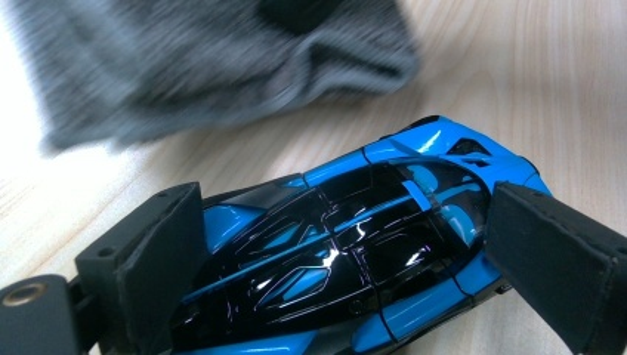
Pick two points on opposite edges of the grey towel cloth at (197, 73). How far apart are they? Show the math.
Actual size ~ 14.2 cm
Endpoints: (34, 73), (413, 73)
Size in pixels = 413 - 34 = 379 px
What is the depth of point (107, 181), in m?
0.14
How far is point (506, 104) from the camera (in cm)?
17.3
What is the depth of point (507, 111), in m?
0.17
